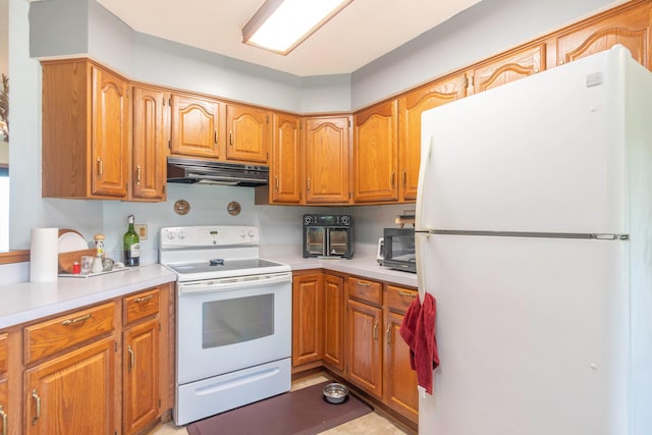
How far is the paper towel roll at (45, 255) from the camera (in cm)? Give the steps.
Edges: (44, 227), (43, 283)
Actual span ≈ 28.6 cm
Span in pixels = √((44 − 43)² + (283 − 227)²) = 56 px
Focal length ≈ 350 px
Depth = focal length × actual span ÷ span in pixels = 350 × 28.6 ÷ 56 = 178.8 cm
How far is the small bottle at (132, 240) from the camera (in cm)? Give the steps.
Edges: (131, 214), (131, 266)
Actual span ≈ 35.3 cm
Span in pixels = 266 − 214 = 52 px
Depth = focal length × actual span ÷ span in pixels = 350 × 35.3 ÷ 52 = 237.6 cm
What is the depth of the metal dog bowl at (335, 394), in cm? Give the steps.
Edges: (322, 393), (348, 393)
Actual span ≈ 17.9 cm
Span in pixels = 348 − 322 = 26 px
Depth = focal length × actual span ÷ span in pixels = 350 × 17.9 ÷ 26 = 241.0 cm
